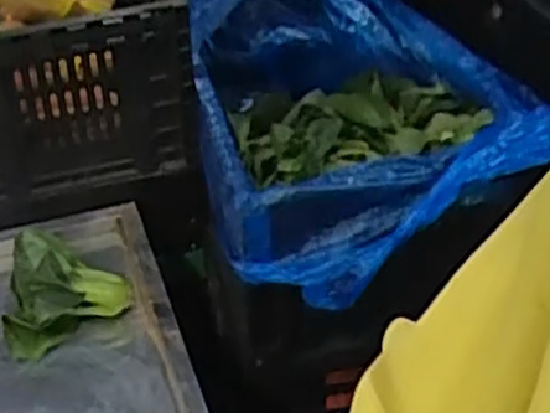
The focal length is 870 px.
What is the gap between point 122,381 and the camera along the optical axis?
0.740 meters

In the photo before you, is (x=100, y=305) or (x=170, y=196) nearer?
(x=100, y=305)

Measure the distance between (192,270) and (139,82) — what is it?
0.807ft

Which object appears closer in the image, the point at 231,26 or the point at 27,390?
the point at 27,390

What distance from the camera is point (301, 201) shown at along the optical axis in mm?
720

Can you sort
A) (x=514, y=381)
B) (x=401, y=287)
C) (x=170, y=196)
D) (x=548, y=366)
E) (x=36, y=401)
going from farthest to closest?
(x=170, y=196), (x=401, y=287), (x=36, y=401), (x=514, y=381), (x=548, y=366)

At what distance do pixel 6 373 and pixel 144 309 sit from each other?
0.459 feet

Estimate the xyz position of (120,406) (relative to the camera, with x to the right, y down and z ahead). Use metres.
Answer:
(-0.130, 0.170, 0.722)

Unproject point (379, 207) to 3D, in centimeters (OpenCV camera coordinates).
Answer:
(8.5, 0.1, 73.6)

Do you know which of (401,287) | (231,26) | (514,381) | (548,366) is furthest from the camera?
(231,26)

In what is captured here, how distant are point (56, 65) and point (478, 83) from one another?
520mm

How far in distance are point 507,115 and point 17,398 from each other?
59.7 cm

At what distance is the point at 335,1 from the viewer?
44.67 inches

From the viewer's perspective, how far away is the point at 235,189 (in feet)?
2.402

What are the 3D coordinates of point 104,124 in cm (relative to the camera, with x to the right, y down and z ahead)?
(-17.3, -8.4, 87.3)

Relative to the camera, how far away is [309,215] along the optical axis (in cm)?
73.0

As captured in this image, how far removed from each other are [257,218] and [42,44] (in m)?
0.267

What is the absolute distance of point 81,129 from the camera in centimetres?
85.6

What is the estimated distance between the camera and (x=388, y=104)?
3.345ft

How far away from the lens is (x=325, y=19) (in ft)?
3.748

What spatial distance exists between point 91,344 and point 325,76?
575 millimetres

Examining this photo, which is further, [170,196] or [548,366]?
[170,196]

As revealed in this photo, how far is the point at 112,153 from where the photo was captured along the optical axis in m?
0.885
